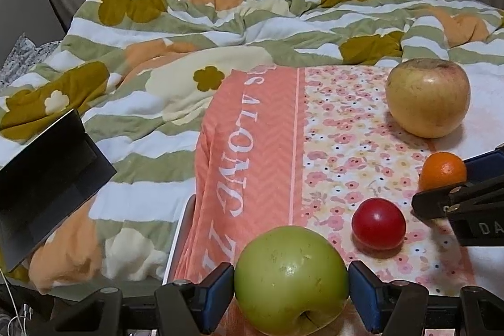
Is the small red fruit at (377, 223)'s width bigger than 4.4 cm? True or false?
false

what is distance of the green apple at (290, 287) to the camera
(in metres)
0.130 m

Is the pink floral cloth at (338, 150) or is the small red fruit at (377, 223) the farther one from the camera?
the pink floral cloth

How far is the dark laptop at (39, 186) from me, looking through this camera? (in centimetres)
54.0 cm

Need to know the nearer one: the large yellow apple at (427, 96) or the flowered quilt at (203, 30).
the large yellow apple

